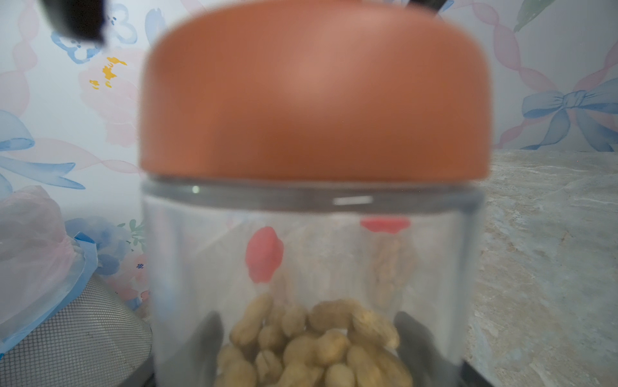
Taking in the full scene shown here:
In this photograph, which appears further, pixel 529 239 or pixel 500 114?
pixel 500 114

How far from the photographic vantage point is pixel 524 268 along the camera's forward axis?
0.281 metres

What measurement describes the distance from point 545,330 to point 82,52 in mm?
777

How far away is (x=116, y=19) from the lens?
41.4cm

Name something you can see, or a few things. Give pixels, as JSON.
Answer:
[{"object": "wide jar", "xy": [311, 261]}, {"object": "peanuts", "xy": [311, 344]}]

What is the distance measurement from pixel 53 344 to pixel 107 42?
1.549ft

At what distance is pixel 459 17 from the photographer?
45.7 cm

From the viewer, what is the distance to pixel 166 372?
6.1cm

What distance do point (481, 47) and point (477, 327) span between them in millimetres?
515

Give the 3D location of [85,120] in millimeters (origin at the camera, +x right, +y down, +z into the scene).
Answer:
(-415, -135, 409)

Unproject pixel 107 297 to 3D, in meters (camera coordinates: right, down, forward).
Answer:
(-0.293, 0.139, 0.321)

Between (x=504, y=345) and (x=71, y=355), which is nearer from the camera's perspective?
(x=504, y=345)

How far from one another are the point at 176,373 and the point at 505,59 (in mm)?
670

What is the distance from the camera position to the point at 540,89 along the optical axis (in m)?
0.435

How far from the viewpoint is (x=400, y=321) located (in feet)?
0.353

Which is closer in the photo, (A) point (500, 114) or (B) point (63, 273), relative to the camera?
(B) point (63, 273)

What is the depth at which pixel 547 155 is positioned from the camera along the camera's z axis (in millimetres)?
423

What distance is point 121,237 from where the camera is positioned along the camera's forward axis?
0.473 m
